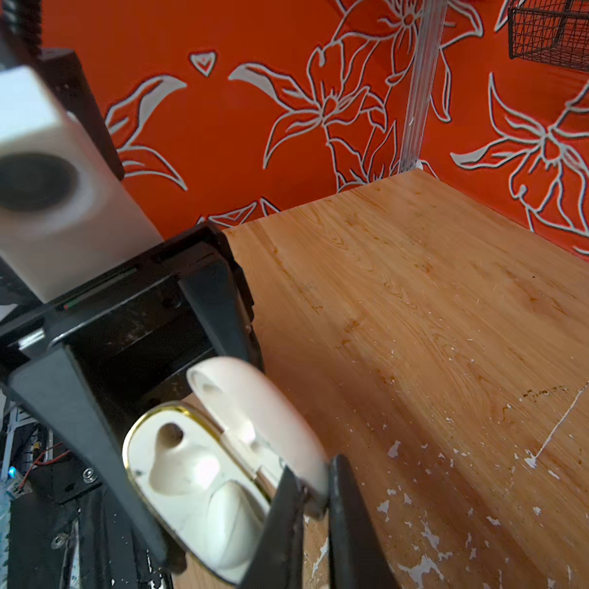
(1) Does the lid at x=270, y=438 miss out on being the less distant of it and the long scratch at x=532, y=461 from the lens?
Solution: no
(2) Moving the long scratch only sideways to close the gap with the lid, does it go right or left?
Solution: left
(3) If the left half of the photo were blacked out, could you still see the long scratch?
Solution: yes
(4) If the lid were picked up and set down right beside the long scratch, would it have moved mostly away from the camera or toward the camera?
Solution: away from the camera
